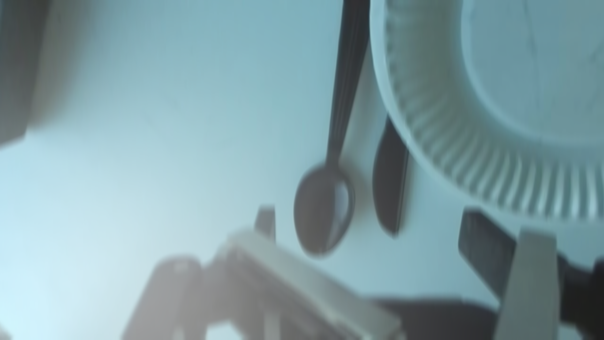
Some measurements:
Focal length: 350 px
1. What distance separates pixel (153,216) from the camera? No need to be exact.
9 inches
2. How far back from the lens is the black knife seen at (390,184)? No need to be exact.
8 inches
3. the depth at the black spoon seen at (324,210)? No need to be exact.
8 inches
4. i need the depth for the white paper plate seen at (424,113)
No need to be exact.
7 inches
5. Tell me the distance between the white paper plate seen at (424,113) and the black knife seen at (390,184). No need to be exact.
2 inches
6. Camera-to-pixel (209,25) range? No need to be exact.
7 inches
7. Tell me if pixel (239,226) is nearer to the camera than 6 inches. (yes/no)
No
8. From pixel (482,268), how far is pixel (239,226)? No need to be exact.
6 inches
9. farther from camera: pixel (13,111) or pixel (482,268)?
Pixel (13,111)
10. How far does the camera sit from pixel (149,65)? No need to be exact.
7 inches
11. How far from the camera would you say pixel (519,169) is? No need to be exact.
7 inches
